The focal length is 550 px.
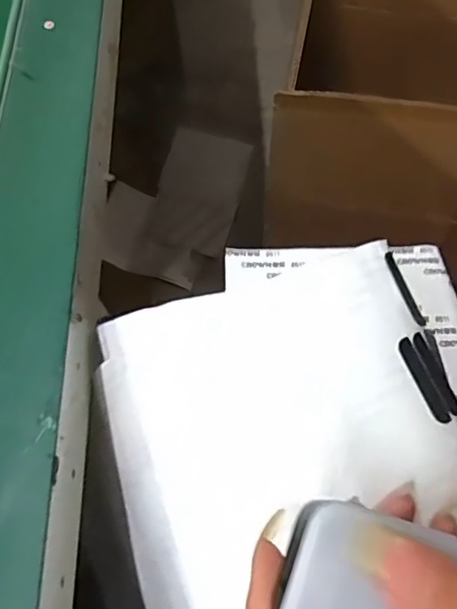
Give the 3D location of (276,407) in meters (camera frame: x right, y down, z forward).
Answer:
(0.021, 0.043, 0.246)

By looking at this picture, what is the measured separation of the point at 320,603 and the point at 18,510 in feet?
0.409

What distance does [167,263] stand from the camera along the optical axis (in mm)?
1047

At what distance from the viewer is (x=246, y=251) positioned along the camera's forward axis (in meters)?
0.278

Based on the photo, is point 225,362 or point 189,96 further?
point 189,96

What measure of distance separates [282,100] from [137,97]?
68.3cm

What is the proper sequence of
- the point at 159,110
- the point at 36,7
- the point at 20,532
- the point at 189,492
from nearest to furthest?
the point at 20,532 < the point at 189,492 < the point at 36,7 < the point at 159,110

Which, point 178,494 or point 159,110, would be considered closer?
point 178,494

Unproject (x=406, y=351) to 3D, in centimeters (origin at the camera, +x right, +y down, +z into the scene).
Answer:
(7.9, 2.0, 24.9)

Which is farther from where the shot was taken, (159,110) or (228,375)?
(159,110)

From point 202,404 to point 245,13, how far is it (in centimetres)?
129.5

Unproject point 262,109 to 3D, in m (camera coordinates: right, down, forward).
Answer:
(0.079, -0.452, 1.231)

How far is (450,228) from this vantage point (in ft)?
2.101

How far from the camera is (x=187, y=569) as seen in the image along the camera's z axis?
0.257m

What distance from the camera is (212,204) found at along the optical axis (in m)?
1.132

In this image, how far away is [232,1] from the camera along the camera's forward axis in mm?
1272

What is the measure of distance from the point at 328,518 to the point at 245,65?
1.237 m

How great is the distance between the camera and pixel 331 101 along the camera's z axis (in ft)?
1.648

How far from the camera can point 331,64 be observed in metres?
0.870

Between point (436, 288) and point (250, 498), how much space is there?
0.134 meters

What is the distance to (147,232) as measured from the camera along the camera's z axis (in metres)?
1.069

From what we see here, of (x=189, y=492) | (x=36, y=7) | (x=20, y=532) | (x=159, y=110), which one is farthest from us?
(x=159, y=110)

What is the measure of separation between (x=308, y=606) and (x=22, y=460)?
12.8 cm
